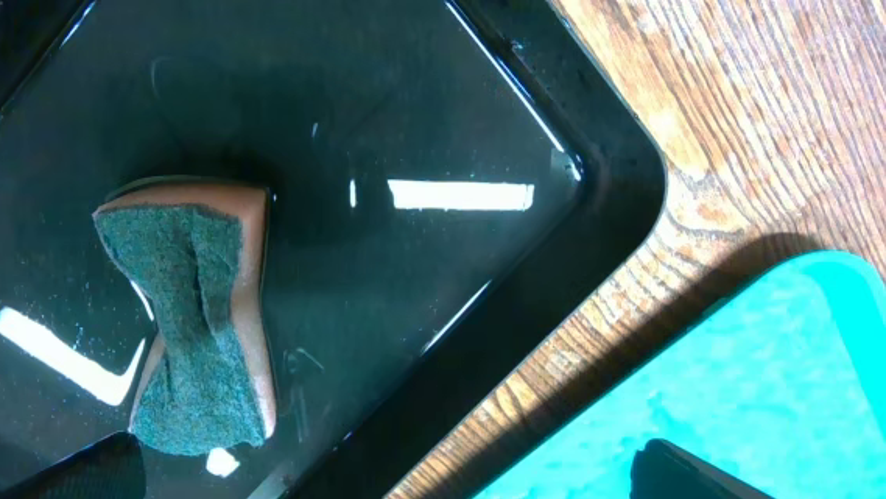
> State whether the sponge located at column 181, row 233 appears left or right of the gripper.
left
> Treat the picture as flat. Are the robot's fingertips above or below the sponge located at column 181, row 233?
below
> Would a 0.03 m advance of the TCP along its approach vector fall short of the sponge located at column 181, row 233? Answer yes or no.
yes
